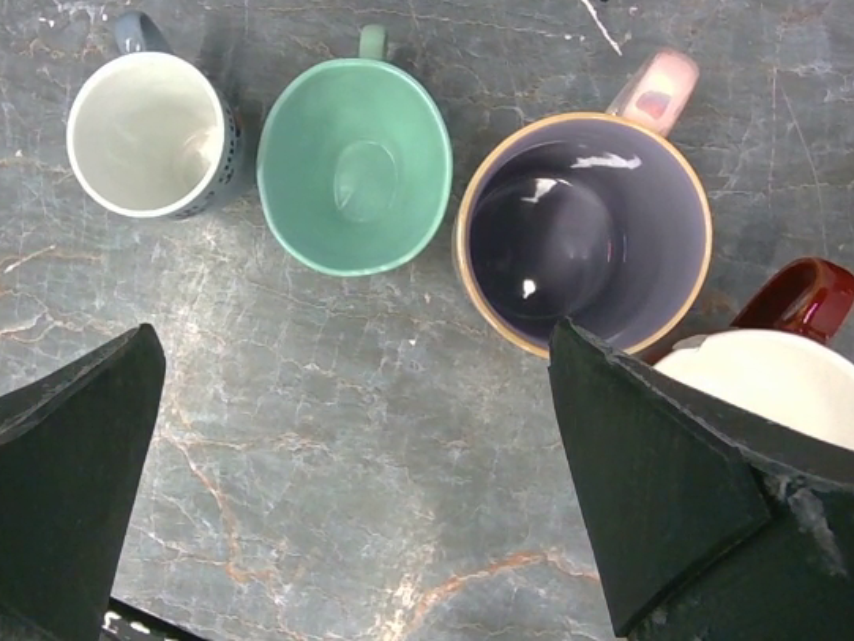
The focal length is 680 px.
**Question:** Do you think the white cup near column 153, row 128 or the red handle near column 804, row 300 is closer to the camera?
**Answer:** The red handle.

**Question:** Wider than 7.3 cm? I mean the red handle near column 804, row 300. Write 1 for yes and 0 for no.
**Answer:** 0

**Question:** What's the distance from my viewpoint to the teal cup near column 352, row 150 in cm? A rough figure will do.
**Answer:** About 35 cm.

